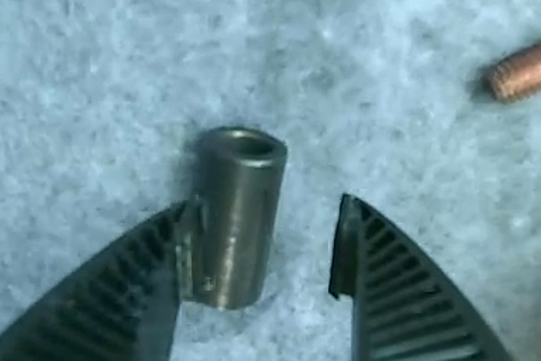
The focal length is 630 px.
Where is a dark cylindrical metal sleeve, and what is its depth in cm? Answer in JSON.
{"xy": [240, 158], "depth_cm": 11.7}
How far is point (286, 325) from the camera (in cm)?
15.1
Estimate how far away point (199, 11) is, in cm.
12.6
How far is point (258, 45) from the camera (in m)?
0.129
